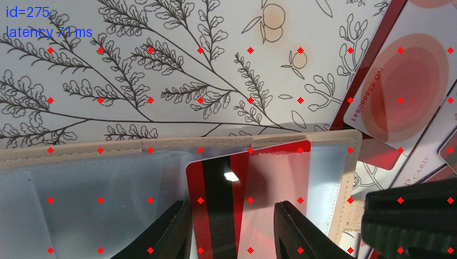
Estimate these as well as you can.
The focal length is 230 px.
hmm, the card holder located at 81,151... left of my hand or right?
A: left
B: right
A
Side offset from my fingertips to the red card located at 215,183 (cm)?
Left: 0.7 centimeters.
